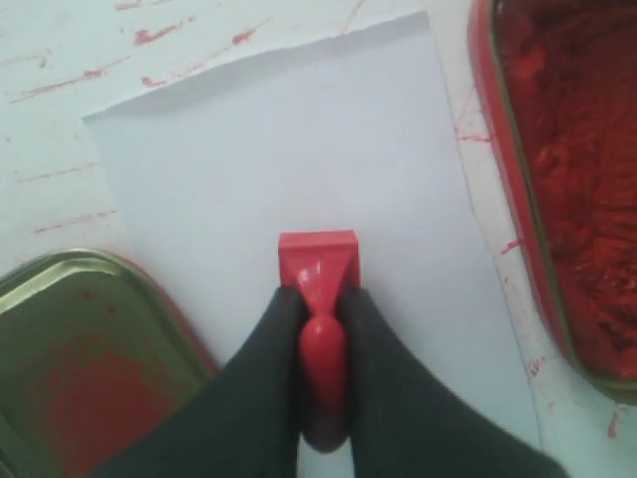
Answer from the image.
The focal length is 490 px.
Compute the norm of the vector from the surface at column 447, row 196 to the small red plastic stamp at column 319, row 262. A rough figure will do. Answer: My estimate is 6 cm.
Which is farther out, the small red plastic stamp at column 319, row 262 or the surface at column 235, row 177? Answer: The surface at column 235, row 177.
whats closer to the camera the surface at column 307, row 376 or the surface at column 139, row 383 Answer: The surface at column 307, row 376 is closer.
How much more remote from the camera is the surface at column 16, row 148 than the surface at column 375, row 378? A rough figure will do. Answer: I'd say 8 cm.
